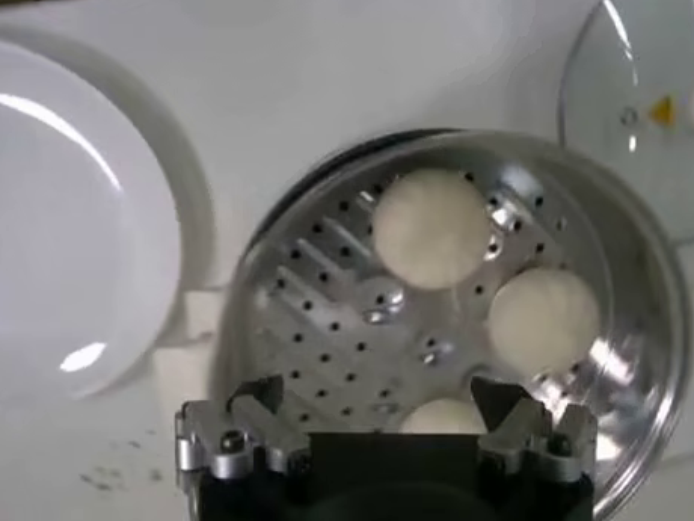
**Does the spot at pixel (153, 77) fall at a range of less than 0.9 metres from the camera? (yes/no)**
yes

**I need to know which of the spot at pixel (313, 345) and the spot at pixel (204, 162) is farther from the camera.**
the spot at pixel (204, 162)

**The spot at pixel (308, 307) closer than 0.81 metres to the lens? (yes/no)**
yes

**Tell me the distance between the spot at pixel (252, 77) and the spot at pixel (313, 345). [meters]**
about 0.247 metres

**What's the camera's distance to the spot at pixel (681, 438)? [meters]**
about 0.602 metres

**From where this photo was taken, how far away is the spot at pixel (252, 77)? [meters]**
about 0.442 metres

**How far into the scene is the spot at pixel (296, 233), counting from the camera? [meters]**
about 0.332 metres

